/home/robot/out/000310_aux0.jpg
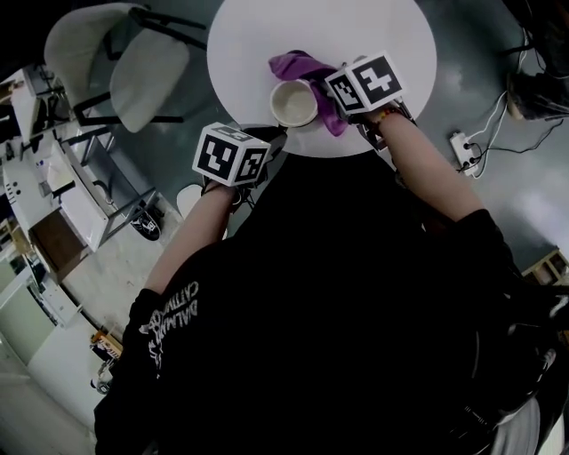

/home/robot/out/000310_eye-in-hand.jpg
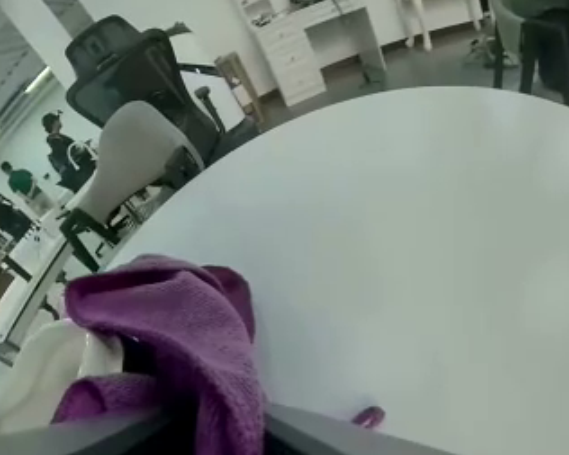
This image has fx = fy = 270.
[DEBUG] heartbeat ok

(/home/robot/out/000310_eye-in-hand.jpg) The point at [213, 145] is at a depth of 139.0 cm.
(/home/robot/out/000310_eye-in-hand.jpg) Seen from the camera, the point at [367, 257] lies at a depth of 16.4 cm.
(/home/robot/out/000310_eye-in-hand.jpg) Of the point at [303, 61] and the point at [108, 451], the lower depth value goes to the point at [108, 451].
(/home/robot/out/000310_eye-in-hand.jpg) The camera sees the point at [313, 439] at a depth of 6.7 cm.
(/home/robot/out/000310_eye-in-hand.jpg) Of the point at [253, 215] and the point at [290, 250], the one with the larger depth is the point at [253, 215].
